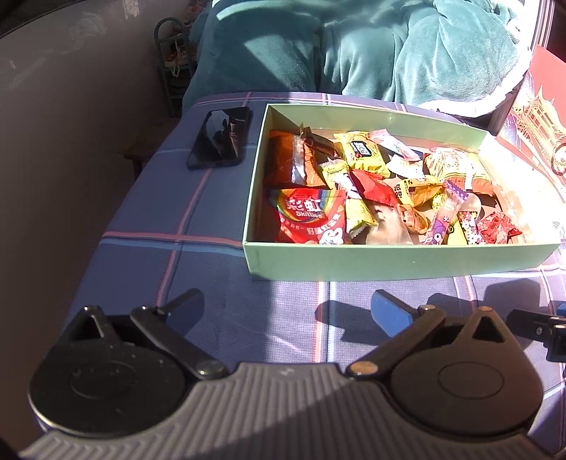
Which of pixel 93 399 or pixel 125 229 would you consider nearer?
pixel 93 399

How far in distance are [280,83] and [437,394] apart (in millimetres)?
554

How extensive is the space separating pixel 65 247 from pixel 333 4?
1.166m

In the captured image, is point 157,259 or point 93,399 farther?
point 157,259

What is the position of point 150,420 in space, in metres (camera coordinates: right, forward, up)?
(-0.027, 0.037, -0.039)

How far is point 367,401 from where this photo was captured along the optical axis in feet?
0.153

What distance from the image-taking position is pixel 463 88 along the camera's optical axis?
0.377 meters

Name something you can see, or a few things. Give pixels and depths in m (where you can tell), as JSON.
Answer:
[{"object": "red decorated gift box", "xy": [538, 142]}, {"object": "black phone", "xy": [219, 138], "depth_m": 0.372}, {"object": "pale green cardboard box", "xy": [389, 257], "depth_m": 0.200}]

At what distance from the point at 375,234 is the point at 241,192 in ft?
0.523

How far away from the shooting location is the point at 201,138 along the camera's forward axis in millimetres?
375

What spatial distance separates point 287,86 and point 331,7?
0.376m

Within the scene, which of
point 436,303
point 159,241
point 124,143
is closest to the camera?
point 436,303

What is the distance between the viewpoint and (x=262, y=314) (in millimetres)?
218

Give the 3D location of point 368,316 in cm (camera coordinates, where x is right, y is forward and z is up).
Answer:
(7.3, 21.5, -7.9)

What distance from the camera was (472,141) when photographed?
0.350 m

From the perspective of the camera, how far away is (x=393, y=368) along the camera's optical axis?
0.194ft

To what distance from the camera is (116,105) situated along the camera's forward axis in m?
0.832

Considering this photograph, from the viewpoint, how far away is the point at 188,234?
0.270 meters
